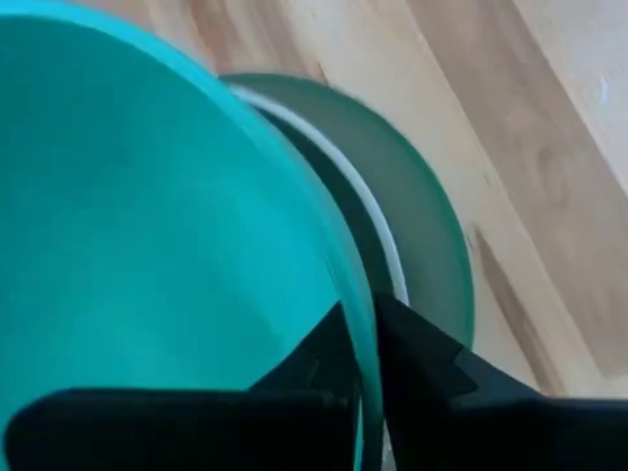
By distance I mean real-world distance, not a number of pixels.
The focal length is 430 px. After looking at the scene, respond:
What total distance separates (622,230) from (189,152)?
0.177 m

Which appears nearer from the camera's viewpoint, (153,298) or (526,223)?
(153,298)

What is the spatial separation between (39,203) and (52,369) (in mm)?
53

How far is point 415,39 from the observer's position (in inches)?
7.89

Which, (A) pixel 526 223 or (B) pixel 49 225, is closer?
(B) pixel 49 225

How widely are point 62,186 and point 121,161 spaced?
2.2 centimetres

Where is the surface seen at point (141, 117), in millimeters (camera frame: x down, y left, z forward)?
(-29, 42, 105)

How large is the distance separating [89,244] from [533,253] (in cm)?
17.3

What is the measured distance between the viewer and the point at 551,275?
0.181 m

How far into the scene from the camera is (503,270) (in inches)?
7.31

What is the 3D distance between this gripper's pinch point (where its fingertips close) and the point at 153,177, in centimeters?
6.7

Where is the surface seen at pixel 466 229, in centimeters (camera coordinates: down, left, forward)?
(-0.3, -6.9, 19.1)

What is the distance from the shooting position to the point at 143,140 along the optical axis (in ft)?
0.359

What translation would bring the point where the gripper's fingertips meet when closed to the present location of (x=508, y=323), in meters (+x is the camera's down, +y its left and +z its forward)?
(0.019, -0.073, 0.075)

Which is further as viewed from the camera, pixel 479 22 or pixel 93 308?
pixel 479 22

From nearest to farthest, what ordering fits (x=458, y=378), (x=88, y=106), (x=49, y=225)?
(x=458, y=378) < (x=88, y=106) < (x=49, y=225)

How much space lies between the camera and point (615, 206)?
0.176 meters

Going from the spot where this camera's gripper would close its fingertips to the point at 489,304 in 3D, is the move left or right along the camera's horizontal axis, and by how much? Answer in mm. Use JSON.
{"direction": "right", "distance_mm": 65}

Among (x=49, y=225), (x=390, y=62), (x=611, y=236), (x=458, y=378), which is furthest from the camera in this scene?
(x=390, y=62)

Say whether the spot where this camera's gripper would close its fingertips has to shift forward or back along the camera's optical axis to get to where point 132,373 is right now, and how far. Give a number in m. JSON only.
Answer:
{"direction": "forward", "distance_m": 0.024}

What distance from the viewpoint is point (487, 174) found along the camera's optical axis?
0.189 meters

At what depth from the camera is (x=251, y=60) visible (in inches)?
8.69

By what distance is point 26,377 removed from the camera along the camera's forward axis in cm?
13.4

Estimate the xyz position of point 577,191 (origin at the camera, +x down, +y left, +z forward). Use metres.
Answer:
(-0.019, -0.115, 0.180)

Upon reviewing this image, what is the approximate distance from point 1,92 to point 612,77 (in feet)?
0.727

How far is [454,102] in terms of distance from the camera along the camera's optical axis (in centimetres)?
19.5

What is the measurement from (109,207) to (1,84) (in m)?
0.038
